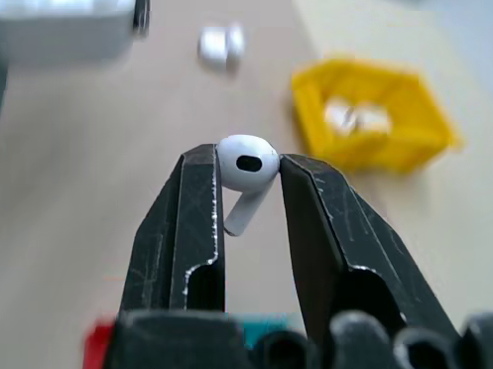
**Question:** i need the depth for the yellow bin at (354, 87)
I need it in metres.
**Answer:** 0.468 metres

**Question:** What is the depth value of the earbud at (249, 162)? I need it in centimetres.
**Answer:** 9.9 centimetres

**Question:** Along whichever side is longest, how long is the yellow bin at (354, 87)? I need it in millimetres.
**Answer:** 169 millimetres

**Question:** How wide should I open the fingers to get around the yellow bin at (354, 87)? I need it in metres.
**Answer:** 0.121 metres

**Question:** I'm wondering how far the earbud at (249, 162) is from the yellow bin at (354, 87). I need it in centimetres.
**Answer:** 40.3 centimetres

